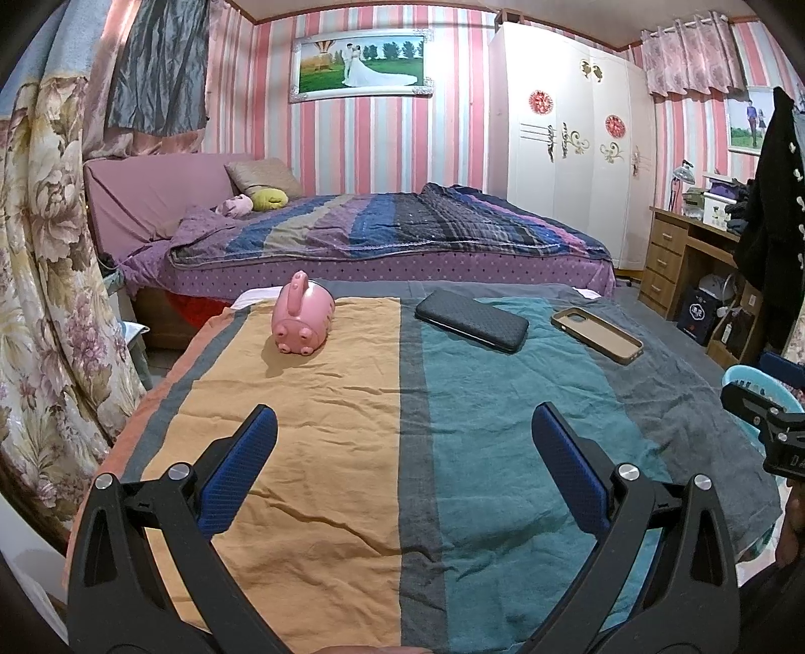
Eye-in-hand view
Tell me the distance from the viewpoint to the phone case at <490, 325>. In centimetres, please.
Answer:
40.8 cm.
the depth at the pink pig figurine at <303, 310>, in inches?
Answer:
13.6 in.
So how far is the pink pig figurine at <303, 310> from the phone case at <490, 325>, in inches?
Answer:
9.5 in.
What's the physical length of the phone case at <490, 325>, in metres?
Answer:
0.154 m.
